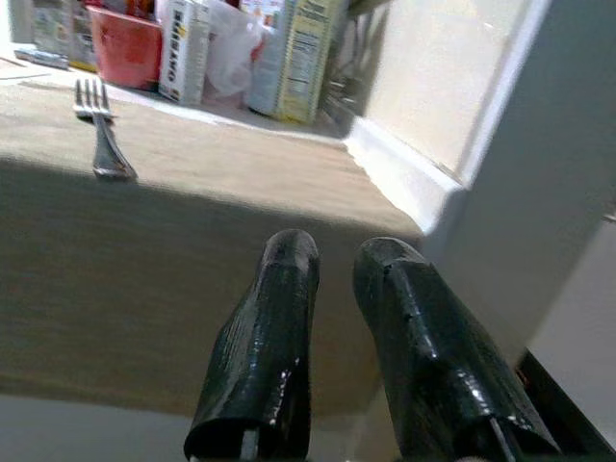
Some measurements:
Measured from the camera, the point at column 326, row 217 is 229 mm away.
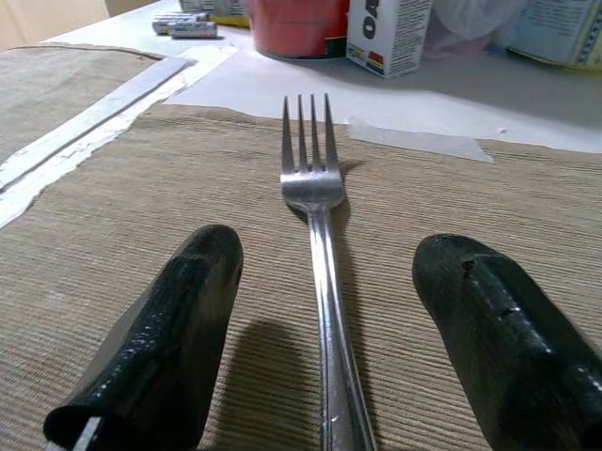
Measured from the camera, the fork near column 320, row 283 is 115 mm away.
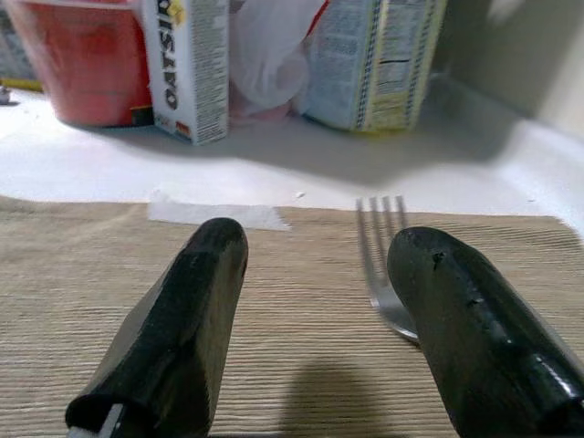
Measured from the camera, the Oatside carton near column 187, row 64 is 225 mm away.
